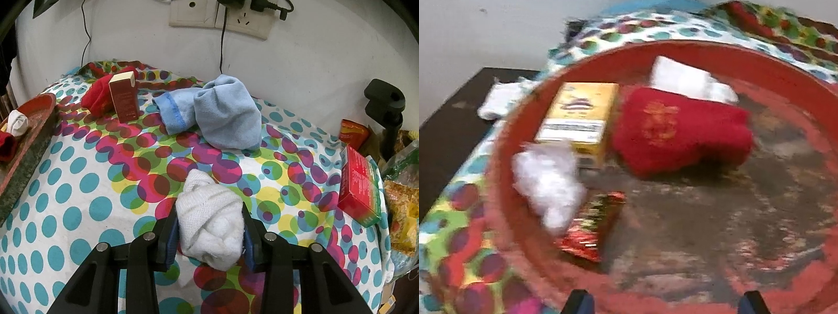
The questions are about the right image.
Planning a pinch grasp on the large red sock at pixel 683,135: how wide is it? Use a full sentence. From the image, the width of the large red sock at pixel 683,135 is estimated at 59 mm.
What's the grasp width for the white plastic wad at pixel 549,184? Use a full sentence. From the image, the width of the white plastic wad at pixel 549,184 is estimated at 43 mm.
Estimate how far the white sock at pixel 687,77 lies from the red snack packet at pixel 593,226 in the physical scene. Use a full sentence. The direct distance between the red snack packet at pixel 593,226 and the white sock at pixel 687,77 works out to 156 mm.
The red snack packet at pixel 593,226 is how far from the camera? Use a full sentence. The distance between the lens and the red snack packet at pixel 593,226 is 227 mm.
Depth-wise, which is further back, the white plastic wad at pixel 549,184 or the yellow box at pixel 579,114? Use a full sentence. Given the white plastic wad at pixel 549,184 and the yellow box at pixel 579,114, the farther one from the lens is the yellow box.
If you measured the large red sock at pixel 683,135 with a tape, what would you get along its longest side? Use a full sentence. The span of the large red sock at pixel 683,135 along its longest direction is 107 mm.
